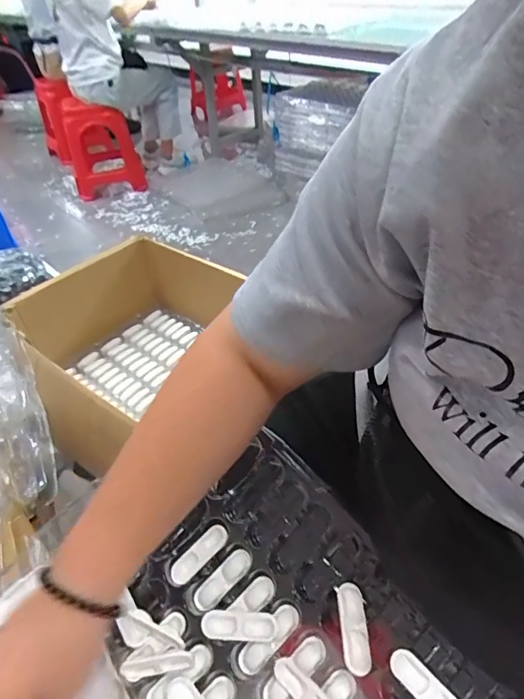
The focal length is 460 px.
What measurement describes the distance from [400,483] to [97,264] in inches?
41.43

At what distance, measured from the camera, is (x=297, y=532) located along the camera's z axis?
419mm

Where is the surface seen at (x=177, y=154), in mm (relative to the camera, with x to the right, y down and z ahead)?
(-497, -1146, 2680)

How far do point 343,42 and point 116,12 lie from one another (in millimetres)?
1010

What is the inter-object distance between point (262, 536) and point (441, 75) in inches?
14.87

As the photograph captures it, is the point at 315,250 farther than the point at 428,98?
Yes

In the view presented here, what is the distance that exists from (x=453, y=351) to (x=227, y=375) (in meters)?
0.203

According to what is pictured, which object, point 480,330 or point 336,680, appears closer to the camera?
point 480,330

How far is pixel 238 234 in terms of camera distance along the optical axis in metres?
2.075

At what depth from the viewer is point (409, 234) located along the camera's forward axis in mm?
222

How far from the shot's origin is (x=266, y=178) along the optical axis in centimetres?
261.7

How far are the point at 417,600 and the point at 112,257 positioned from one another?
1108 millimetres

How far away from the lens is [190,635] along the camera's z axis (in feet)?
1.307

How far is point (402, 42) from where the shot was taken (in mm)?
1794

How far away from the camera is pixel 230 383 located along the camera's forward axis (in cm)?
38.5

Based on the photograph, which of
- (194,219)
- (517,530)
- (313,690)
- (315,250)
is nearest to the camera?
(517,530)

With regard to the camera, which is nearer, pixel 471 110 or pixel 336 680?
pixel 471 110

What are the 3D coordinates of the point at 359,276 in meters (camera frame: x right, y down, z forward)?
(0.060, -0.046, 0.282)

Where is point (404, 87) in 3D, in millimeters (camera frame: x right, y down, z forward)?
(72, -134, 233)

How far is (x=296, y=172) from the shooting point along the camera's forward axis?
2120 mm

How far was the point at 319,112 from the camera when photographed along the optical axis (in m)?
1.835

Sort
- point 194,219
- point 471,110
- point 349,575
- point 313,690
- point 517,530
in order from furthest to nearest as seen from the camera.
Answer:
1. point 194,219
2. point 349,575
3. point 313,690
4. point 517,530
5. point 471,110

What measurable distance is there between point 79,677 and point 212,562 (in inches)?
5.43
